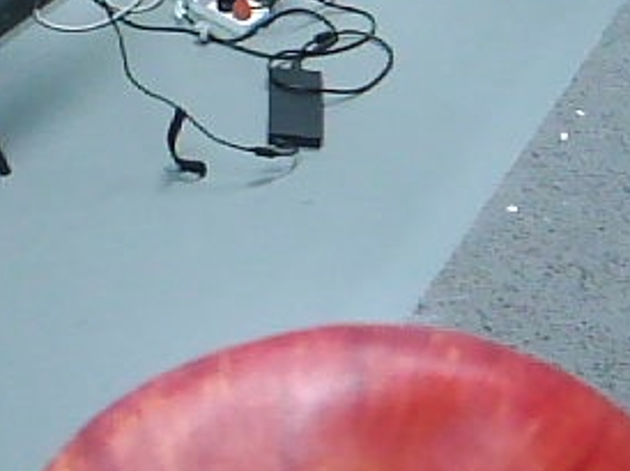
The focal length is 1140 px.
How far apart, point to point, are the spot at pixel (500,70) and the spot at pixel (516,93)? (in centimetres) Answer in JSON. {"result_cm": 7.9}
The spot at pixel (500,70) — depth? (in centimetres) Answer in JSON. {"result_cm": 229.7}
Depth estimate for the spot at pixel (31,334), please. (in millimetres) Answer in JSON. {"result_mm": 1697}
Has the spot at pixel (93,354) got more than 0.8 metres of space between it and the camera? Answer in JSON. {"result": true}
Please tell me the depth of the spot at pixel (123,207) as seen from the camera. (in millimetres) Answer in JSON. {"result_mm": 1911}
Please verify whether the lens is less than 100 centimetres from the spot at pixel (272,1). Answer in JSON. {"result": false}
